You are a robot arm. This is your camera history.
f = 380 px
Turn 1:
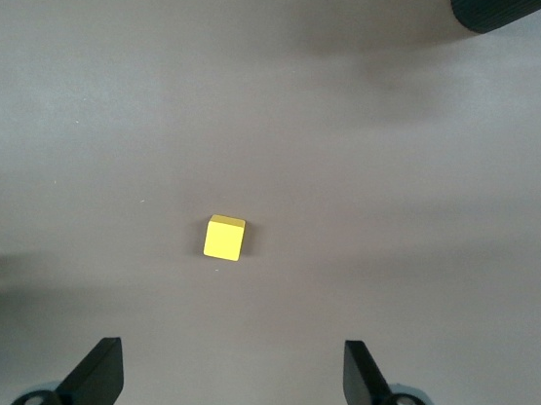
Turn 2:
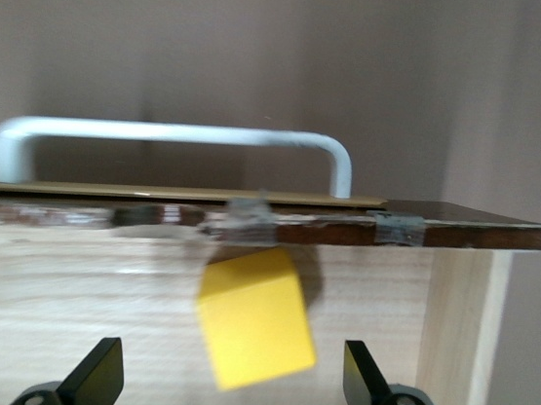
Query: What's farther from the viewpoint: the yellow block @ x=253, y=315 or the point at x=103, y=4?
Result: point at x=103, y=4
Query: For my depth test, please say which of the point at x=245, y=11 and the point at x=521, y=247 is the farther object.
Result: point at x=245, y=11
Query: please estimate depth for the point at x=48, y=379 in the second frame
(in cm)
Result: 22.1
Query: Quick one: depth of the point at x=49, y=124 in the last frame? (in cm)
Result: 17.0
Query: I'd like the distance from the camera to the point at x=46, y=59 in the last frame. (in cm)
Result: 29.8
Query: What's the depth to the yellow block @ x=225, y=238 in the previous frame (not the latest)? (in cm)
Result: 52.1
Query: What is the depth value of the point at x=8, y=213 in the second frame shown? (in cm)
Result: 13.3
